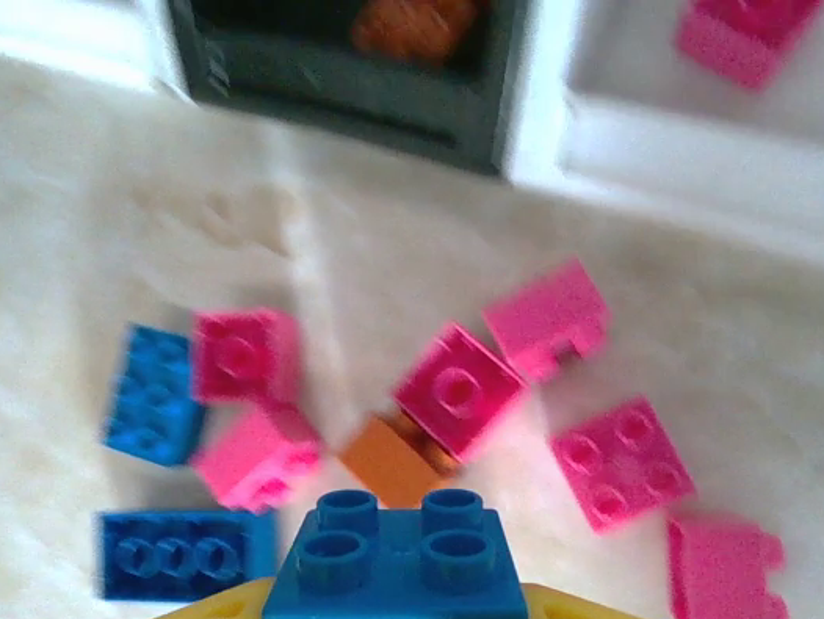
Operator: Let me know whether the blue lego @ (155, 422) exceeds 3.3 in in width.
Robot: no
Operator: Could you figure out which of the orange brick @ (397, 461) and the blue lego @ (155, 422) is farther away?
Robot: the blue lego
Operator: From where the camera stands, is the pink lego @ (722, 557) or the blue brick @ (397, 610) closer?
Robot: the blue brick
